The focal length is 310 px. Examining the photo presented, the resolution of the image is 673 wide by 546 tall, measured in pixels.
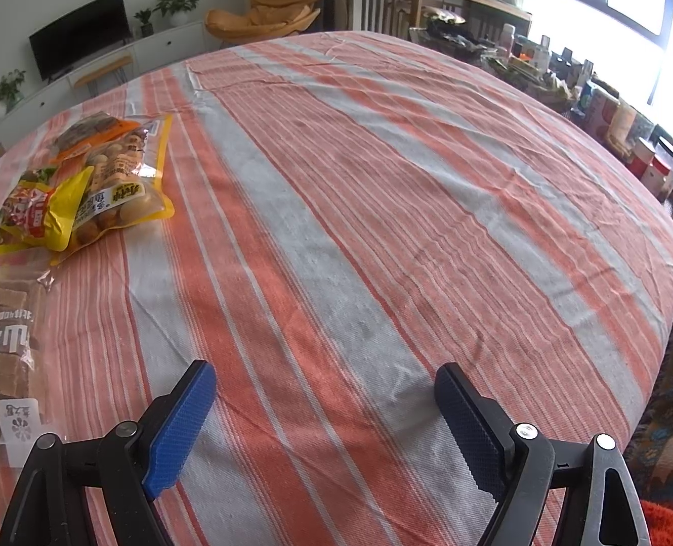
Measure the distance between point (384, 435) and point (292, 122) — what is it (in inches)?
9.10

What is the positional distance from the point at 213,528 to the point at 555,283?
0.656 feet

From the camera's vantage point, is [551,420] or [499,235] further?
[499,235]

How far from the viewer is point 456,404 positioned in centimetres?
9.1

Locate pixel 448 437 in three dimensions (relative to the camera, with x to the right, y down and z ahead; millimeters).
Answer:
(43, 62, 101)

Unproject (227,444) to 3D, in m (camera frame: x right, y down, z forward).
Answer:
(-0.040, 0.063, 0.098)

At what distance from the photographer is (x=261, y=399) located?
0.358ft

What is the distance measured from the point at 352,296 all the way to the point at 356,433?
59mm

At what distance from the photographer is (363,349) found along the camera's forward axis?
12.3 cm

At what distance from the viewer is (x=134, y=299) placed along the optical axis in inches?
5.20

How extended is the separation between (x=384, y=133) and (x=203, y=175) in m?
0.139

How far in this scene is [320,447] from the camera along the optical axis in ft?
0.326

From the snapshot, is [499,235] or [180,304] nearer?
[180,304]

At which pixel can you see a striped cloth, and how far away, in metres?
(376,210), 0.171 metres

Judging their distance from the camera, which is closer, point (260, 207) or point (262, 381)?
point (262, 381)

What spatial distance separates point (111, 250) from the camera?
0.150 metres

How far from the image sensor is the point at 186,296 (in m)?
0.134

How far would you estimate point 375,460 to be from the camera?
9.7 centimetres
